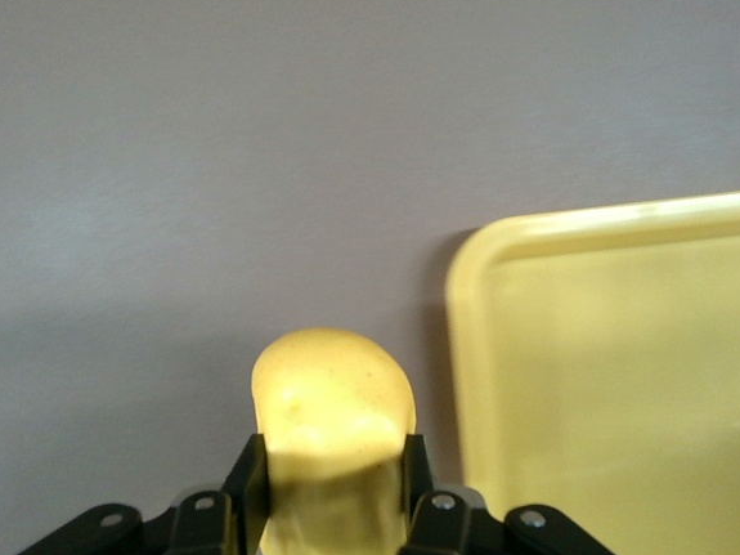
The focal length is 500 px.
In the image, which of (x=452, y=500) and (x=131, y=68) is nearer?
(x=452, y=500)

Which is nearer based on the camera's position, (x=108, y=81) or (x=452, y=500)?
(x=452, y=500)

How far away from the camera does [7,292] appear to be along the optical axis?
0.288 meters

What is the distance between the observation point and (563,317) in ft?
0.912

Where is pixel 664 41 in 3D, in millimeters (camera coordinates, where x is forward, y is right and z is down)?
(266, 156, -124)

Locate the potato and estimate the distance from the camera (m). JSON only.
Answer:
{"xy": [330, 425], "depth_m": 0.141}

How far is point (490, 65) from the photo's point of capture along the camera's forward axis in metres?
0.269

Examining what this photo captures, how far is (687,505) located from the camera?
11.11 inches

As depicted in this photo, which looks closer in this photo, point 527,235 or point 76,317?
point 527,235

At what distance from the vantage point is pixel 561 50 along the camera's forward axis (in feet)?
0.878

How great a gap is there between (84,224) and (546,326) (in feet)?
0.879

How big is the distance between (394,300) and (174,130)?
0.506 feet

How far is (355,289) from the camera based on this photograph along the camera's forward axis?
0.919 ft

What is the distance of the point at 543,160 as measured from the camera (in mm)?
271

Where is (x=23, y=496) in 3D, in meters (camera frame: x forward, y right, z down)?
(0.296, -0.210, 0.133)

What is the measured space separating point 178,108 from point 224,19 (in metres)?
0.054

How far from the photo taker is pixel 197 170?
27.9cm

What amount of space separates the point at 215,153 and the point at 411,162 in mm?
108
